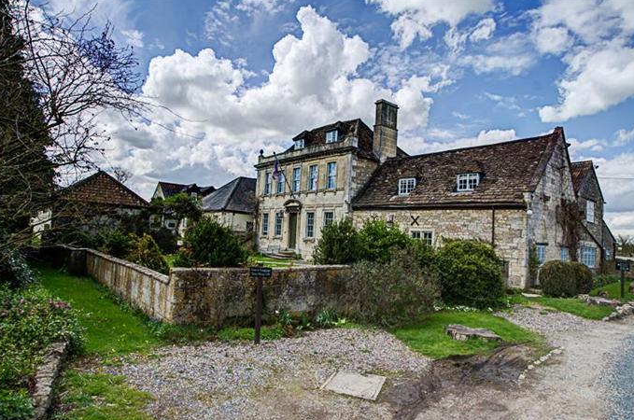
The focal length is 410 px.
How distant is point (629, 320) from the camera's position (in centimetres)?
1278

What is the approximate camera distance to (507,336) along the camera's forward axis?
968cm

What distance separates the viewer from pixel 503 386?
6.40 metres

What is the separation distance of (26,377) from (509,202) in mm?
17633

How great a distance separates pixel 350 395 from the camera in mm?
5790

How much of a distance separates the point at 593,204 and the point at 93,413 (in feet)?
91.1

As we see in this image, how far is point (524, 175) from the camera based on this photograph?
18.7 meters

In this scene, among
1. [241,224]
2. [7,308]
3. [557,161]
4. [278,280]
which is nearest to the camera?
[7,308]

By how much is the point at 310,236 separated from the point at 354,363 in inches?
822

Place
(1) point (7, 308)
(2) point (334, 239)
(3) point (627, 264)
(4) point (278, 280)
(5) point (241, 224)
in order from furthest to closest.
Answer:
(5) point (241, 224)
(3) point (627, 264)
(2) point (334, 239)
(4) point (278, 280)
(1) point (7, 308)

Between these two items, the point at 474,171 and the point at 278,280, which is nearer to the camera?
the point at 278,280

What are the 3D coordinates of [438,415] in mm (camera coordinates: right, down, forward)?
(1563, 2651, 5254)

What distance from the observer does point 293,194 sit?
97.1ft

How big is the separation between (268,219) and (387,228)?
18.8m

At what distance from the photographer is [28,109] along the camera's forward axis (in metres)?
4.22

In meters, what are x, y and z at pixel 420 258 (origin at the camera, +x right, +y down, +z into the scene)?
(3.36, 1.56, 13.26)

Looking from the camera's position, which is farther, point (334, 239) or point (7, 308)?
point (334, 239)

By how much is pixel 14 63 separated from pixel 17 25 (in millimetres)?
727

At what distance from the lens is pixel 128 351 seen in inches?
280

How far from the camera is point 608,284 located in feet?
71.8

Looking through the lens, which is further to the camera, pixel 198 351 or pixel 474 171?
pixel 474 171

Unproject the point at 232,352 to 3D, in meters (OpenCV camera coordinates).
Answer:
(-1.54, 2.61, 7.50)

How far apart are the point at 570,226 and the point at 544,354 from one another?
1508 cm
